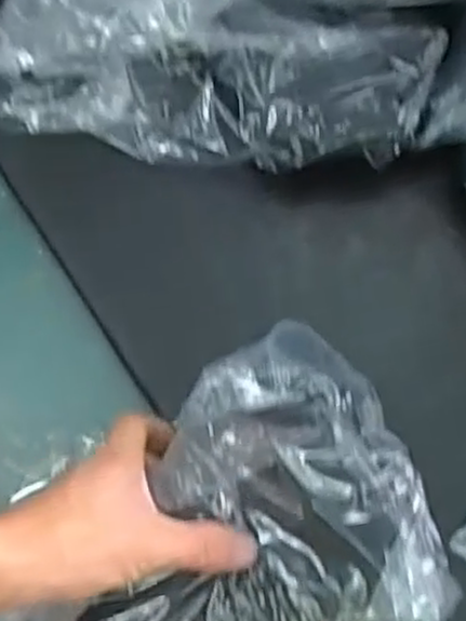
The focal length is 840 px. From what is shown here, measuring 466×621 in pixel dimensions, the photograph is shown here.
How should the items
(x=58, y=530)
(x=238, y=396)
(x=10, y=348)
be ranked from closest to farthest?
(x=58, y=530) → (x=238, y=396) → (x=10, y=348)

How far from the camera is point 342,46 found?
524mm

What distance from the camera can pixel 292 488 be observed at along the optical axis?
415 millimetres

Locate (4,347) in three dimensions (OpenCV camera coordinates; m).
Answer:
(-0.151, 0.025, 0.568)

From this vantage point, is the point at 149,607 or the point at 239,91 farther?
the point at 239,91

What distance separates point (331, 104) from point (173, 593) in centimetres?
29.4

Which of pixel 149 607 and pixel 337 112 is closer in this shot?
pixel 149 607

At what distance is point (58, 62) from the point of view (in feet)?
1.840

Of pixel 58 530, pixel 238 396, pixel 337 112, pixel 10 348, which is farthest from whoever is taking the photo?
pixel 10 348

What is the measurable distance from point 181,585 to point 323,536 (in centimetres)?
8.0

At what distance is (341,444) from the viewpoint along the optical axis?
41.6 cm

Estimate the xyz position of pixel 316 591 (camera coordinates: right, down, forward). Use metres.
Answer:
(0.042, 0.142, 0.417)

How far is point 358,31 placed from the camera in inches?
20.58

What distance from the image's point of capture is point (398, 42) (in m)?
0.519

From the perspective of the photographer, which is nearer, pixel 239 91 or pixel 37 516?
pixel 37 516

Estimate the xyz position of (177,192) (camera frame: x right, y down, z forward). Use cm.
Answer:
(-3.6, -7.7, 55.8)

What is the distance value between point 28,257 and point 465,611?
352 millimetres

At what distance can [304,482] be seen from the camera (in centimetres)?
41.0

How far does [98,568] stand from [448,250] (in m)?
0.296

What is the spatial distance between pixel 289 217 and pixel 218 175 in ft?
0.175

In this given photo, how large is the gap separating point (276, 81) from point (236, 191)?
0.075 metres

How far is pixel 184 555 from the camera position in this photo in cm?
41.3

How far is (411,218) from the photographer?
1.791 feet
